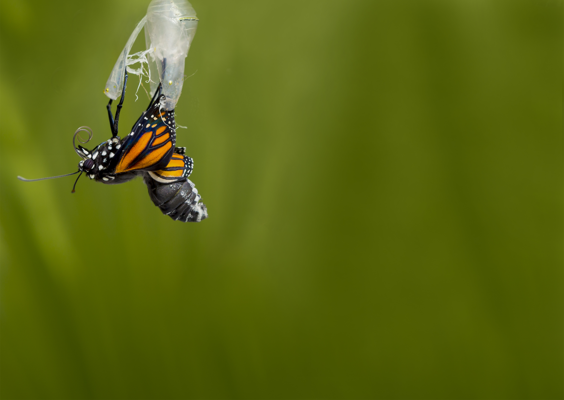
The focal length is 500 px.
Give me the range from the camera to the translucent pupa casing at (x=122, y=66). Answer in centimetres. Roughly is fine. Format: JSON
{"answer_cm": 11}
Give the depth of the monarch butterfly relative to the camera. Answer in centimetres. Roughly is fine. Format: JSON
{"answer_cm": 11}
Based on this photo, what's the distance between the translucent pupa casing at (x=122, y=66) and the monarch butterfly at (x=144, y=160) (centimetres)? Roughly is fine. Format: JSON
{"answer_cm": 2}
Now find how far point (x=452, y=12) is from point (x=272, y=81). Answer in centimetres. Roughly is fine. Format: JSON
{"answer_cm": 6}
